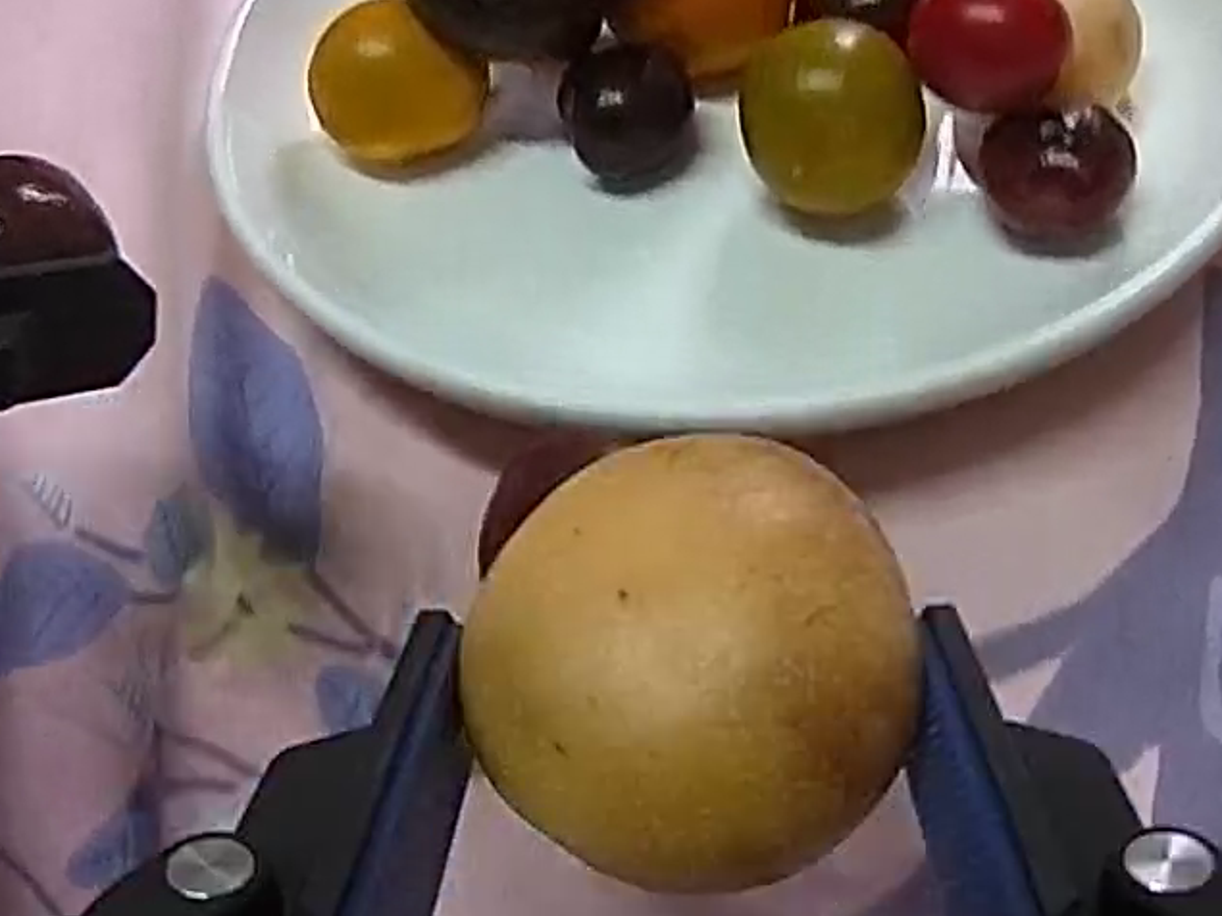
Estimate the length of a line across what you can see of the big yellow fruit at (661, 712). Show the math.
Real size ≈ 4.3 cm
Endpoints: (562, 845), (836, 480)
Size in pixels = √((836 - 562)² + (845 - 480)²) = 456 px
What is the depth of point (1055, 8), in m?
0.221
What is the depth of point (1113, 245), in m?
0.230
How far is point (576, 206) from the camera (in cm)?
26.1
